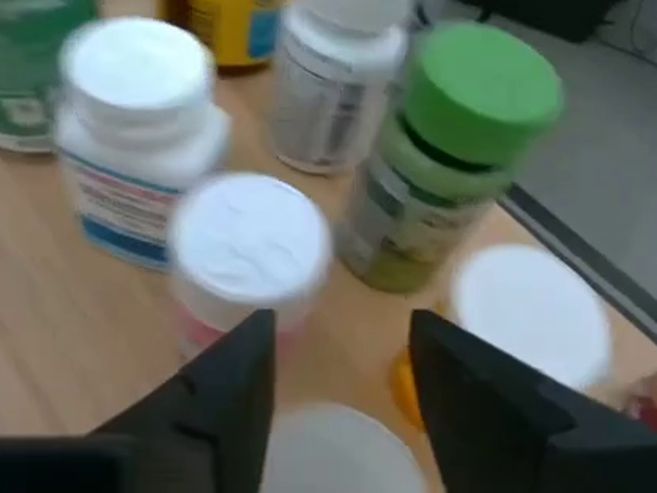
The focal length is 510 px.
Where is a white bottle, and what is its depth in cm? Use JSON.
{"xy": [141, 122], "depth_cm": 14.0}
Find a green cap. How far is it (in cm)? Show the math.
Location: (484, 93)
Edge pixels: (416, 63), (546, 127)
Apparent span = √((546 - 416)² + (127 - 63)²) = 145 px
Actual span ≈ 4.0 cm
Distance from the camera = focal length · actual span / apparent span = 510 · 4.0 / 145 = 14.1 cm
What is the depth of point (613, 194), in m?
1.560
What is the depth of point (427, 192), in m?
0.161
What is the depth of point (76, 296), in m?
0.188
